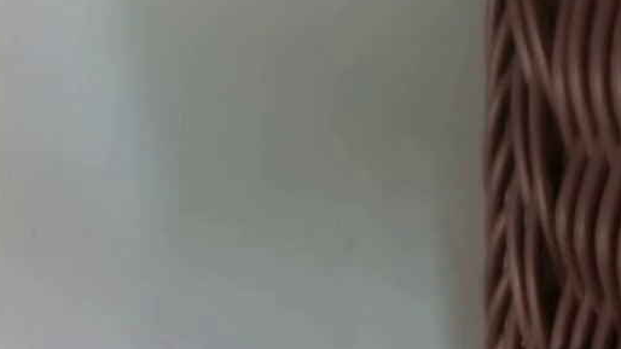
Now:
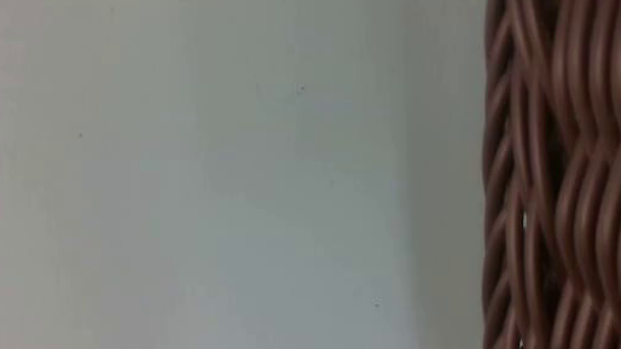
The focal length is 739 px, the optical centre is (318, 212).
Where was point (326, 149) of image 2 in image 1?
[407, 312]
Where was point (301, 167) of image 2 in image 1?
out of view
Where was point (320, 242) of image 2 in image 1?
out of view
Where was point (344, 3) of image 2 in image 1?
[384, 85]
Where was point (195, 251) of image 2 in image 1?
out of view
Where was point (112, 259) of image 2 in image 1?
out of view
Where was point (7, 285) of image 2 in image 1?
out of view
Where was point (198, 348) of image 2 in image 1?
out of view
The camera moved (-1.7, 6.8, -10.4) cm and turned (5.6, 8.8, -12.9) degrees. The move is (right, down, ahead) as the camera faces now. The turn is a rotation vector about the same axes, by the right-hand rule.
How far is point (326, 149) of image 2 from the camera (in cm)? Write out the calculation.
In image 1: (407, 312)
Lens distortion: small
Without the rotation = (407, 312) rotated by (-5.6, -8.8, 12.9) degrees = (261, 391)
Shift in y = 391 - 149 = 242 px
Pixels from centre = 391 - 212 = 179 px
Depth = (focal length · move down - pixels from centre · move ahead) / shift = (739 · 6.8 - 179 · (-10.4)) / 242 = (5025.2 - (-1861.6)) / 242 = 6886.8 / 242 = 28.5 cm
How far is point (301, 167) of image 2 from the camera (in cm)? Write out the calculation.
In image 1: out of view, so can't triangulate
Estimated depth ≈ 28.0 cm
